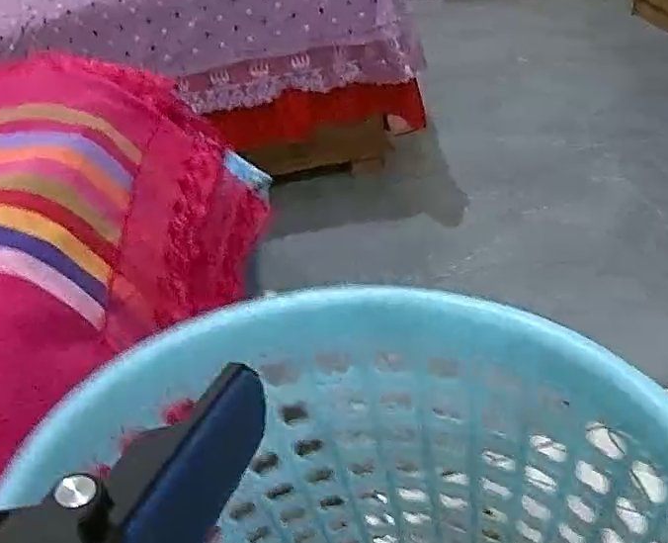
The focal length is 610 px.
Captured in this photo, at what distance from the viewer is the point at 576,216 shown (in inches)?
41.17

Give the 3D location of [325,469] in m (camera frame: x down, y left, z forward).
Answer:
(0.093, 0.008, 0.281)

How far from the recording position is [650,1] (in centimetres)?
175.3

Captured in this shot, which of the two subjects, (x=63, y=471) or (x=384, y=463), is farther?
(x=384, y=463)

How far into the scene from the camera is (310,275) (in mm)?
1040

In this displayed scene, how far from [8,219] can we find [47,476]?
0.177 metres

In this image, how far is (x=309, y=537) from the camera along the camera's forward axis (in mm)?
303

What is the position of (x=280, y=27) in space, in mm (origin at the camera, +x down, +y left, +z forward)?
(-403, 106, 977)

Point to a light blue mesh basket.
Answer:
(408, 329)

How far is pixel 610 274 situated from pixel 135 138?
0.768 metres

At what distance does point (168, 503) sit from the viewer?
0.085 metres

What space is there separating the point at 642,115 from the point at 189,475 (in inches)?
58.52

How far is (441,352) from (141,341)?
0.651 ft

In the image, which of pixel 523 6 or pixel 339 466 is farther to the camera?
pixel 523 6

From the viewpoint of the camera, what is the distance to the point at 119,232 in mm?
387

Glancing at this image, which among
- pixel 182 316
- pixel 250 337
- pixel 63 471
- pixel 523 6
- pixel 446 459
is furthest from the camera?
pixel 523 6

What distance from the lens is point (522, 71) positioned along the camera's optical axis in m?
1.564

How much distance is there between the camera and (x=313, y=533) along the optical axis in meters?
0.302
